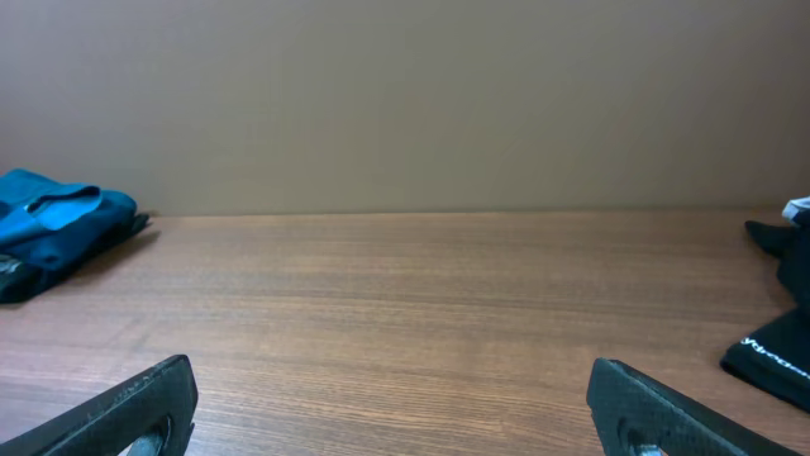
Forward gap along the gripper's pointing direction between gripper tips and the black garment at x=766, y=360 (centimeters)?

Around 16.7cm forward.

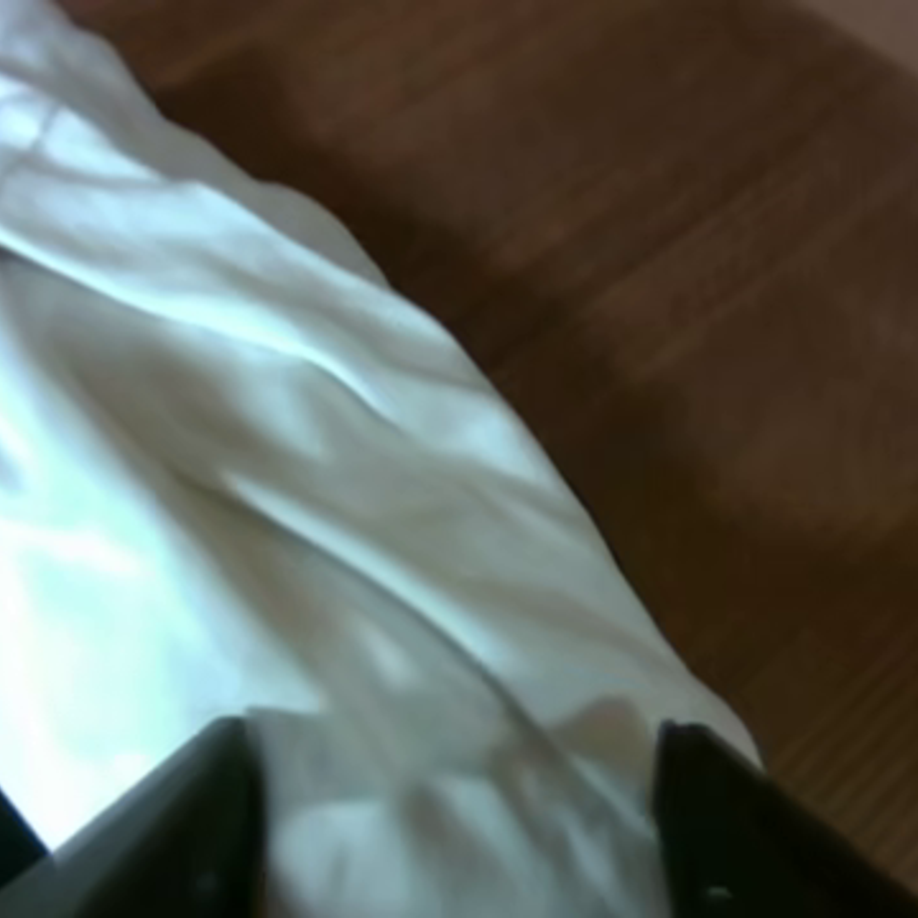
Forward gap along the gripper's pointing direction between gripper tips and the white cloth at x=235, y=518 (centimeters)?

Around 2.5cm forward.

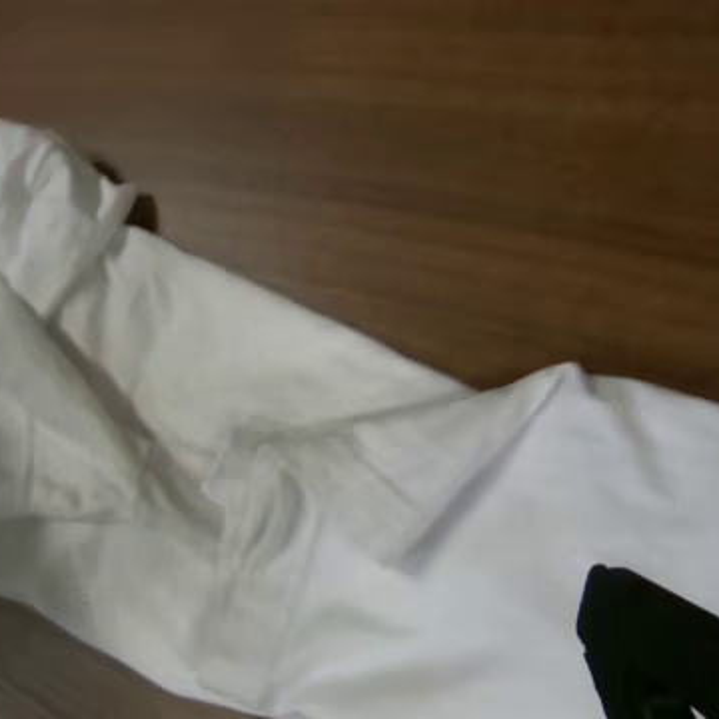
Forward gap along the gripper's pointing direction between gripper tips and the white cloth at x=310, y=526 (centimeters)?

Around 15.0cm forward.

